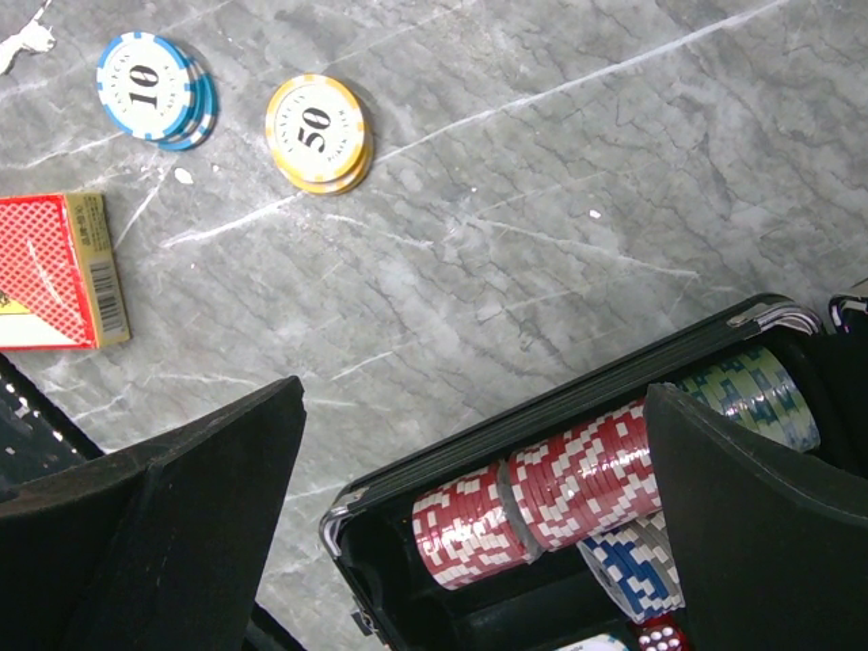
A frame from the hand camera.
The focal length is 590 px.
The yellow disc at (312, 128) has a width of 40 mm.
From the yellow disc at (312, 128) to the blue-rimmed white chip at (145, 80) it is 70 mm.
